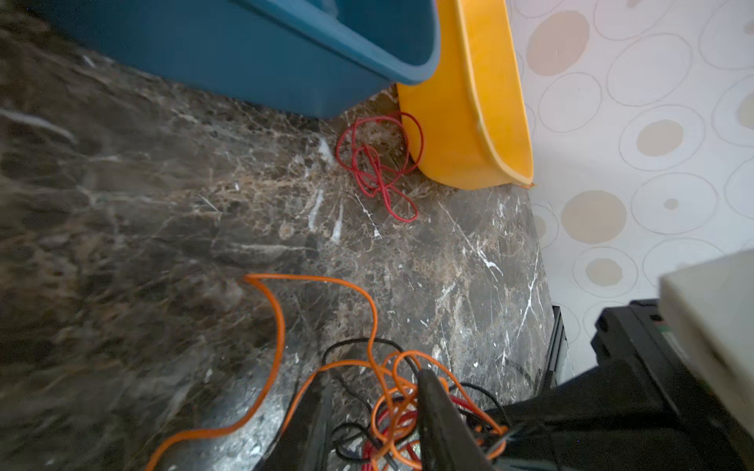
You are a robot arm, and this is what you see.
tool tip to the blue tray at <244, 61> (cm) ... 11.4
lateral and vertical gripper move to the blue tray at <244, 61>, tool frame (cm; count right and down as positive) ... (-4.2, -9.7)
